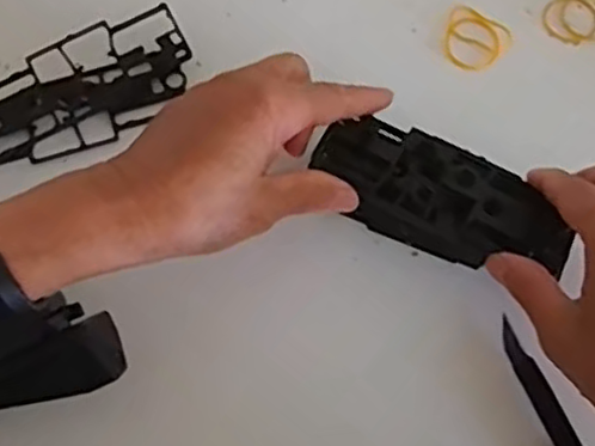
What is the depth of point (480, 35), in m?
0.423
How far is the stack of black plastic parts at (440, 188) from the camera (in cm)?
37.9
